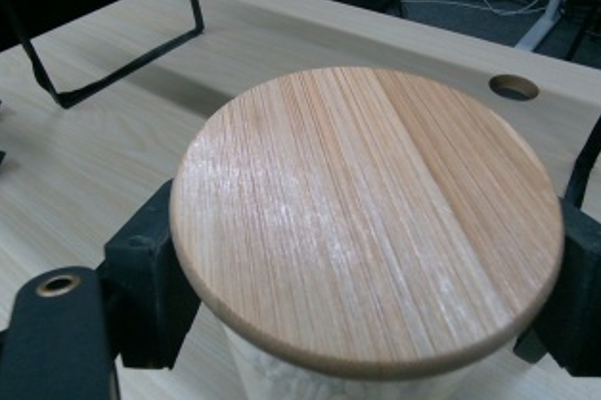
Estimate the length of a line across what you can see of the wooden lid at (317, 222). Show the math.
Physical size ~ 6.2 cm
Endpoints: (173, 222), (561, 222)
Size in pixels = 561 - 173 = 388 px
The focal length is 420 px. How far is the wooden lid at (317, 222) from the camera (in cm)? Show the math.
Depth = focal length * physical size / size in pixels = 420 * 6.2 / 388 = 6.7 cm
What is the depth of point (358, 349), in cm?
5.2
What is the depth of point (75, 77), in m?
0.466
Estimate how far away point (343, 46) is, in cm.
50.1
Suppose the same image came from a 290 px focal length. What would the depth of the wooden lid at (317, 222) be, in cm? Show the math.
Depth = focal length * physical size / size in pixels = 290 * 6.2 / 388 = 4.6 cm
